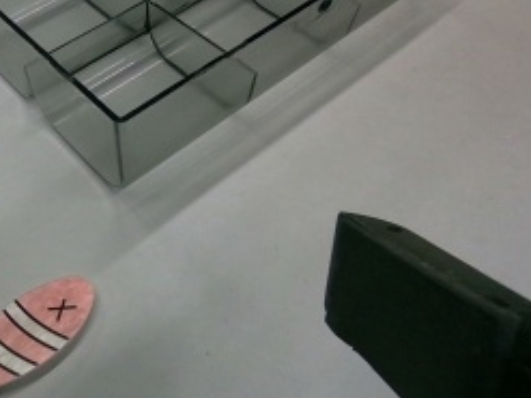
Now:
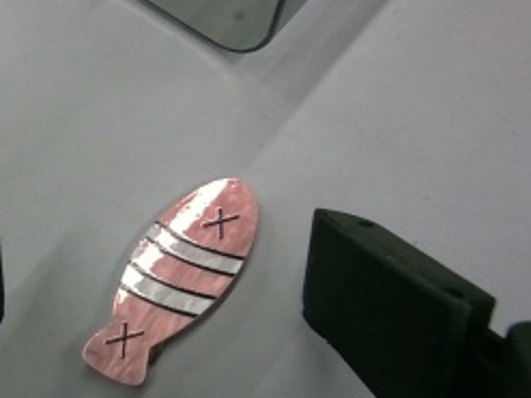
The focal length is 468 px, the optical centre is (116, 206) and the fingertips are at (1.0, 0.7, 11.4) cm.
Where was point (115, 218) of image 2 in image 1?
out of view
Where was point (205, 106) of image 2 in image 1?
[82, 221]
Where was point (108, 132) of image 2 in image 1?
[6, 228]
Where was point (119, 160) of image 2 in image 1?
[7, 250]
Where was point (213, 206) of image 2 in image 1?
[59, 295]
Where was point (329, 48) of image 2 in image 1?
[186, 194]
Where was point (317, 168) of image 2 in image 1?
[150, 282]
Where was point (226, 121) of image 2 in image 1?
[94, 235]
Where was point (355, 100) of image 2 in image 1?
[195, 235]
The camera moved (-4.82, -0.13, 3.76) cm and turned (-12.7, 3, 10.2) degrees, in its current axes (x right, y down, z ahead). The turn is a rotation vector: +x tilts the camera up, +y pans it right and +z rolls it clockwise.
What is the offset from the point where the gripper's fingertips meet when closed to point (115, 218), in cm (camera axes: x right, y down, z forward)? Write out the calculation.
Match in image 1: out of view, so can't triangulate
Estimated depth ≈ 12.3 cm
Right of the camera = (x − centre x) × depth ÷ focal length = (115 − 116) × 12.3 ÷ 468 = 0.0 cm
Down from the camera = (y − centre y) × depth ÷ focal length = (218 − 206) × 12.3 ÷ 468 = 0.3 cm
From the fingertips = (right, down, depth) − fingertips = (0.0, 0.3, 12.3) − (1.0, 0.7, 11.4) = (-1.0, -0.4, 0.9) cm
Between the fingers? maybe
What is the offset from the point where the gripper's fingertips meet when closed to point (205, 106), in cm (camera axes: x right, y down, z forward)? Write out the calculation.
Match in image 1: (82, 221)
Lens distortion: small
Without the rotation = (82, 221) rotated by (12.7, -3, -10.2) degrees = (50, 125)
Disparity in x = 50 − 205 = -155 px
Pixels from centre = 50 − 116 = -66 px
Depth = (focal length × move right − pixels from centre × move ahead) ÷ disparity = (468 × (-4.82) − (-66) × 3.76) ÷ (-155) = (-2255.76 − (-248.16)) ÷ (-155) = -2007.6 ÷ (-155) = 13.0 cm
Right of the camera = (x − centre x) × depth ÷ focal length = (205 − 116) × 13.0 ÷ 468 = 2.5 cm
Down from the camera = (y − centre y) × depth ÷ focal length = (106 − 206) × 13.0 ÷ 468 = -2.8 cm
From the fingertips = (right, down, depth) − fingertips = (2.5, -2.8, 13.0) − (1.0, 0.7, 11.4) = (1.5, -3.5, 1.6) cm
Between the fingers? no
